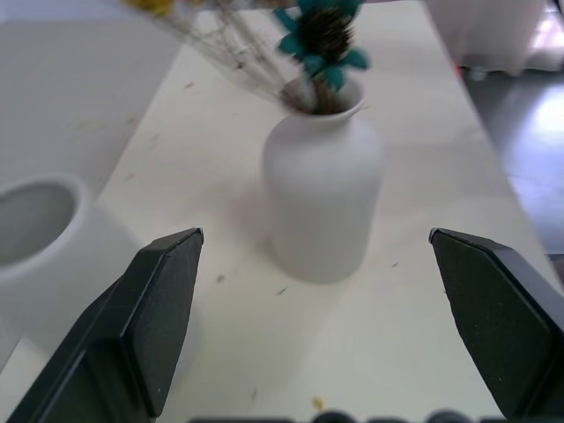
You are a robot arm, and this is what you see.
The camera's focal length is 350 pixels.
How wide should I open the fingers to get around the tall vase seen at (322, 160)? Reply in plain English.
It's about 0.067 m across.
